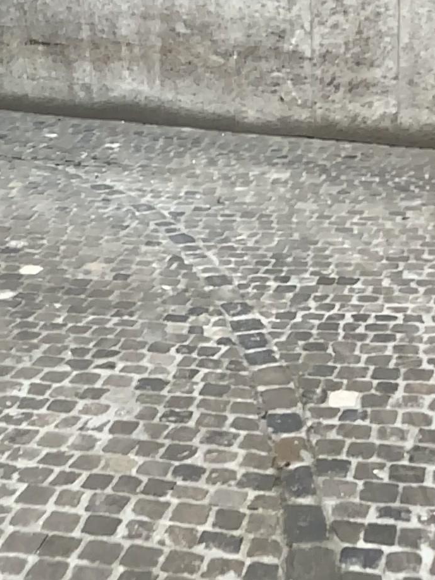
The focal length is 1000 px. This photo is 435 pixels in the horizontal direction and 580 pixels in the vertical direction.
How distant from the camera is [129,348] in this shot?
363 cm

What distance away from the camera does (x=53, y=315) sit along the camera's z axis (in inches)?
156

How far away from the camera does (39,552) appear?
2.47 metres

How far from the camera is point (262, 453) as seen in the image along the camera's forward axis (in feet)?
9.47

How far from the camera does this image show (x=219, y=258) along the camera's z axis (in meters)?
4.52

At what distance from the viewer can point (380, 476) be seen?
2719mm

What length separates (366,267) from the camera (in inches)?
171
